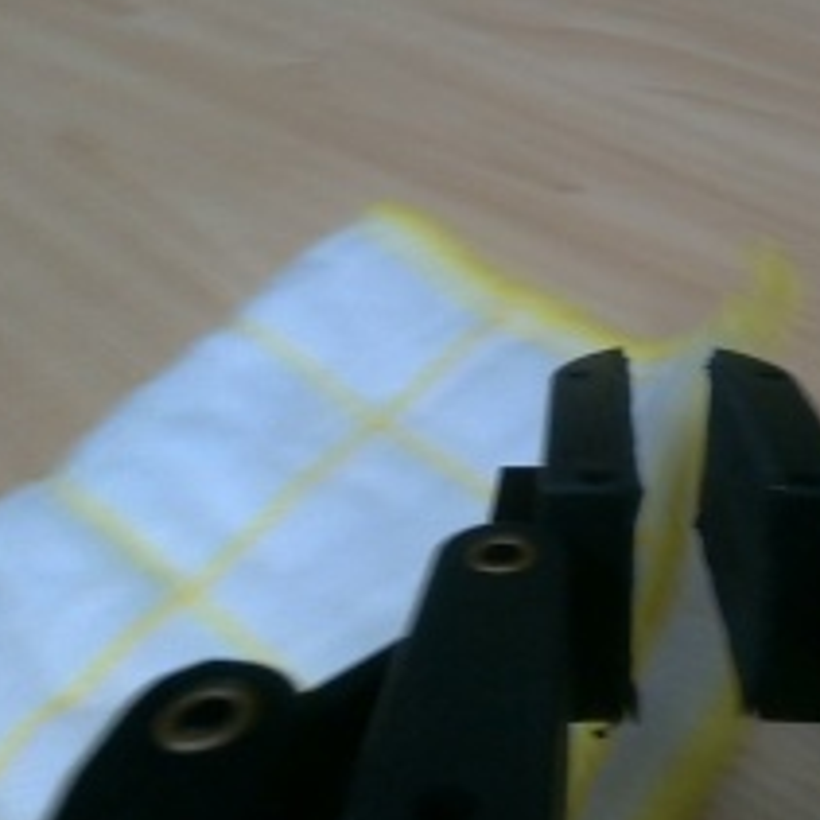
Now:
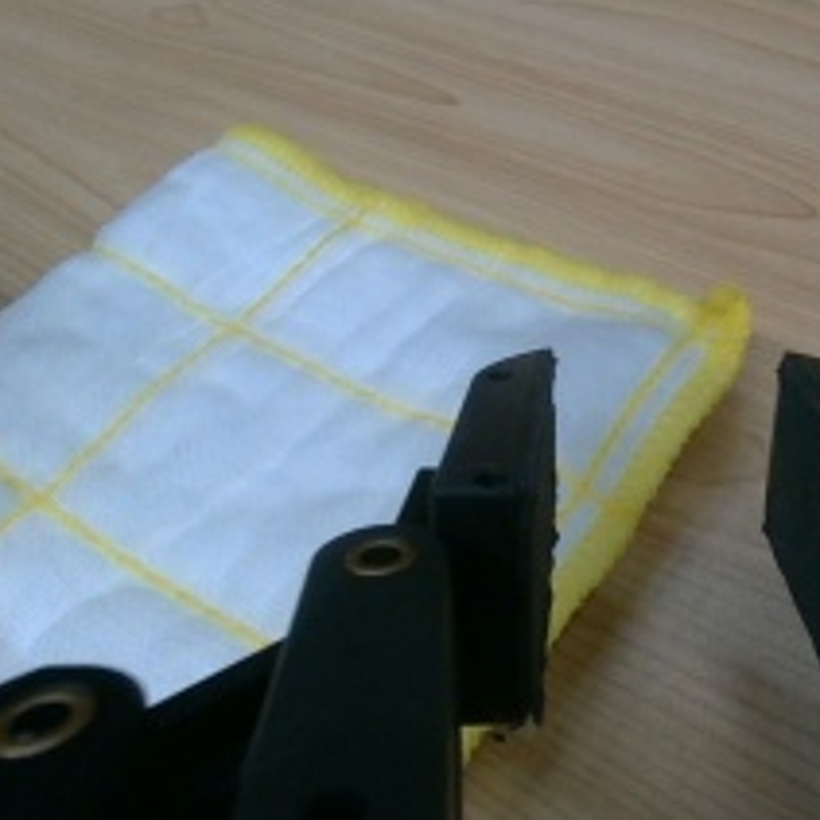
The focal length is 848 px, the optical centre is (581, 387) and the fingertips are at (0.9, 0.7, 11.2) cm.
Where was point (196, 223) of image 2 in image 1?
[341, 305]
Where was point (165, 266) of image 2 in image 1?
[311, 349]
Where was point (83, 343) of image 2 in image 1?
[231, 427]
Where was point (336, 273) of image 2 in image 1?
[481, 372]
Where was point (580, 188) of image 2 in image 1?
[711, 294]
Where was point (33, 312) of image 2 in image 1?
[181, 389]
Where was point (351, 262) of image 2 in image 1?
[496, 360]
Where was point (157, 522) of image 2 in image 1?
[308, 628]
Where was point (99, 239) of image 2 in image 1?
[245, 314]
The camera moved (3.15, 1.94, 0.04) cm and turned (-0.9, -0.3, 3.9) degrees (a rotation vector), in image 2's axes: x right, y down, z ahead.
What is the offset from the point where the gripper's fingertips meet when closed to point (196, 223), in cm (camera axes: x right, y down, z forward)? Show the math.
In image 1: (341, 305)
Lens distortion: small
With the camera's turn undone = (341, 305) rotated by (0.9, 0.3, -3.9) degrees = (340, 308)
Parallax in x = 340 - 196 = 144 px
Pixels from centre = 340 - 581 = -241 px
Depth = (focal length * move right - pixels from centre * move ahead) / parallax = (848 * 3.15 - (-241) * 0.04) / 144 = (2671.2 - (-9.64)) / 144 = 2680.84 / 144 = 18.6 cm
Right of the camera = (x - centre x) * depth / focal length = (196 - 581) * 18.6 / 848 = -8.4 cm
Down from the camera = (y - centre y) * depth / focal length = (223 - 387) * 18.6 / 848 = -3.6 cm
From the fingertips = (right, down, depth) - fingertips = (-8.4, -3.6, 18.6) - (0.9, 0.7, 11.2) = (-9.3, -4.3, 7.4) cm
Would the fingertips close on that exact spot? no
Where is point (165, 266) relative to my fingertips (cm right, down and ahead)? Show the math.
In image 1: (311, 349)
Lens distortion: small
With the camera's turn undone = (311, 349) rotated by (0.9, 0.3, -3.9) degrees = (313, 354)
Parallax in x = 313 - 165 = 148 px
Pixels from centre = 313 - 581 = -268 px
Depth = (focal length * move right - pixels from centre * move ahead) / parallax = (848 * 3.15 - (-268) * 0.04) / 148 = (2671.2 - (-10.72)) / 148 = 2681.92 / 148 = 18.1 cm
Right of the camera = (x - centre x) * depth / focal length = (165 - 581) * 18.1 / 848 = -8.9 cm
Down from the camera = (y - centre y) * depth / focal length = (266 - 387) * 18.1 / 848 = -2.6 cm
From the fingertips = (right, down, depth) - fingertips = (-8.9, -2.6, 18.1) - (0.9, 0.7, 11.2) = (-9.8, -3.3, 6.9) cm
Would the fingertips close on that exact spot? no
